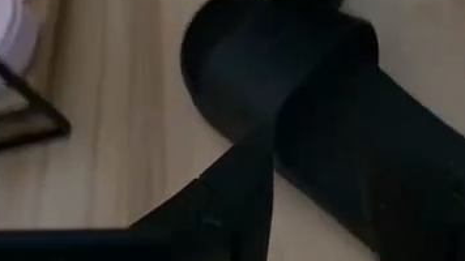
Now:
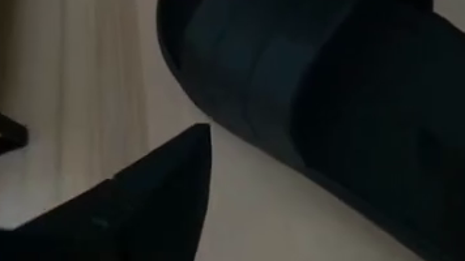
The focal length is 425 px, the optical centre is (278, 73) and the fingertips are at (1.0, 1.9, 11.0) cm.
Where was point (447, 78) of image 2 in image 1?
[382, 116]
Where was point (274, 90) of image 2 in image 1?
[265, 110]
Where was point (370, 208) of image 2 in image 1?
[324, 199]
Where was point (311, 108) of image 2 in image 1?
[289, 126]
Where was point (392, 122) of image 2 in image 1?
[343, 142]
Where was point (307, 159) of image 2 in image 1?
[285, 161]
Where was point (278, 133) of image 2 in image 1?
[265, 140]
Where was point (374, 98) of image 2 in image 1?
[332, 125]
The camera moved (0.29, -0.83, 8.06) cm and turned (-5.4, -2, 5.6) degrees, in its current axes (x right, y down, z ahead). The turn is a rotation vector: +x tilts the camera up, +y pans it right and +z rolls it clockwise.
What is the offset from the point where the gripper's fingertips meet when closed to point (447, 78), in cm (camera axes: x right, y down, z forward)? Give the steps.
Match in image 1: (382, 116)
Lens distortion: small
Without the rotation = (382, 116) rotated by (5.4, 2, -5.6) degrees = (399, 65)
Shift in x = 399 - 447 = -48 px
Pixels from centre = 399 - 278 = 121 px
Depth = (focal length * move right - pixels from centre * move ahead) / shift = (425 * 0.29 - 121 * 8.06) / (-48) = (123.25 - 975.26) / (-48) = -852.01 / (-48) = 17.8 cm
Right of the camera = (x - centre x) * depth / focal length = (447 - 278) * 17.8 / 425 = 7.1 cm
Down from the camera = (y - centre y) * depth / focal length = (78 - 73) * 17.8 / 425 = 0.2 cm
Offset = (right, down, depth) - fingertips = (7.1, 0.2, 17.8) - (1.0, 1.9, 11.0) = (6.1, -1.7, 6.8) cm
Between the fingers? no
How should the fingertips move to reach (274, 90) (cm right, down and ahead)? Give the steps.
Match in image 1: (265, 110)
Lens distortion: small
Without the rotation = (265, 110) rotated by (5.4, 2, -5.6) degrees = (282, 70)
Shift in y = 70 - 90 = -20 px
Pixels from centre = 70 - 73 = -3 px
Depth = (focal length * move down - pixels from centre * move ahead) / shift = (425 * (-0.83) - (-3) * 8.06) / (-20) = (-352.75 - (-24.18)) / (-20) = -328.57 / (-20) = 16.4 cm
Right of the camera = (x - centre x) * depth / focal length = (274 - 278) * 16.4 / 425 = -0.2 cm
Down from the camera = (y - centre y) * depth / focal length = (90 - 73) * 16.4 / 425 = 0.7 cm
Offset = (right, down, depth) - fingertips = (-0.2, 0.7, 16.4) - (1.0, 1.9, 11.0) = (-1.2, -1.2, 5.4) cm
Between the fingers? no
